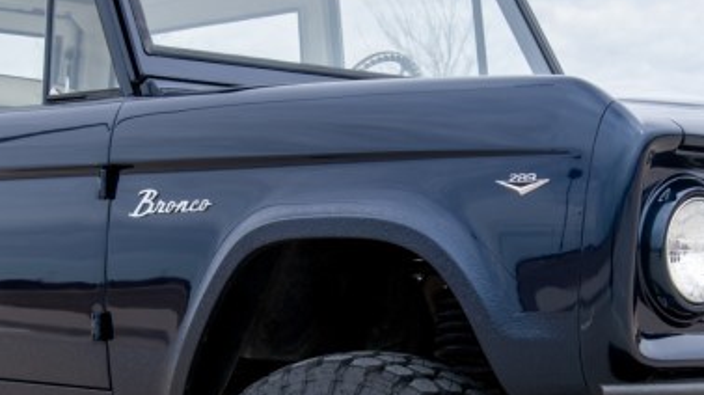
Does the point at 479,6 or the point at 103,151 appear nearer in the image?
the point at 103,151

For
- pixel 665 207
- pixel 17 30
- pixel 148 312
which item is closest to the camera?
pixel 665 207

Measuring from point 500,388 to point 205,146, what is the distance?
933 millimetres

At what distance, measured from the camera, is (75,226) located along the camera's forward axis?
185 inches

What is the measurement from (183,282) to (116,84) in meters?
0.74

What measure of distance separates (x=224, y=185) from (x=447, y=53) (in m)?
1.60

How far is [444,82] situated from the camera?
397 cm

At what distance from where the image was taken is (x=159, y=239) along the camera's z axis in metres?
4.44

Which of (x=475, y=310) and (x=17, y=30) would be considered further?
(x=17, y=30)

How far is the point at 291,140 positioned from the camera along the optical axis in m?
4.17

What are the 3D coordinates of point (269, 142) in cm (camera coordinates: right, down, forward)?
(-20, -13, 422)

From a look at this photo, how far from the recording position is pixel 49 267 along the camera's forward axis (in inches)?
187

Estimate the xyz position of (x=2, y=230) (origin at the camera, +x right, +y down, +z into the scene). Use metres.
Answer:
(-0.96, 0.09, 4.89)

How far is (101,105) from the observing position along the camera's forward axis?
4760 millimetres

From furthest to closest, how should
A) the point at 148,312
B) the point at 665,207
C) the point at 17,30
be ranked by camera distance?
the point at 17,30 → the point at 148,312 → the point at 665,207

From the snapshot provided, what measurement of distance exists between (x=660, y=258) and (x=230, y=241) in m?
1.06

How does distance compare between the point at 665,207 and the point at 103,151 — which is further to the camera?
the point at 103,151

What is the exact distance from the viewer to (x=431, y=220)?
12.6 ft

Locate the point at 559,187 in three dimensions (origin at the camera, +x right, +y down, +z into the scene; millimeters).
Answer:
(426, -21, 3667)

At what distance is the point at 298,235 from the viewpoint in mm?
4014

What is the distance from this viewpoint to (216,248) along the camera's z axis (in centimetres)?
426

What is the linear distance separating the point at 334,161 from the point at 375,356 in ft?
1.52

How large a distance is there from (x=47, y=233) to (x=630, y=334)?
1.80 m
